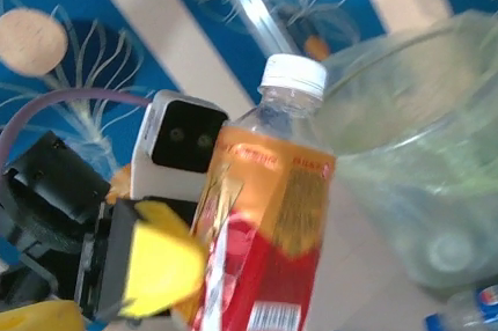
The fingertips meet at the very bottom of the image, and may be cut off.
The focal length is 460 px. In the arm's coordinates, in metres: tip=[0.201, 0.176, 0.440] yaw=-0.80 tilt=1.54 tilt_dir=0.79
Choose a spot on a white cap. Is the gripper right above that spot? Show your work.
White cap: at (300, 73)
Spot straight below the gripper: below the image
Gap right in the image ≈ 0.004 m
Gap up in the image ≈ 0.142 m
Image right, in the arm's axes = (cos(yaw), sin(yaw)) = (cos(-0.80), sin(-0.80)) = (0.697, -0.717)
Image up, in the arm's axes = (-sin(yaw), cos(yaw)) = (0.717, 0.697)
Move = gap right · image right + gap up · image up = 0.004 · (0.697, -0.717) + 0.142 · (0.717, 0.697) = (0.105, 0.096) m
New position = tip + move = (0.201, 0.176) + (0.105, 0.096) = (0.306, 0.272) m
Distance to move = √(0.105² + 0.096²) = 0.142 m
Lined up (within 0.02 m)? 0.142 ≥ 0.02, so no
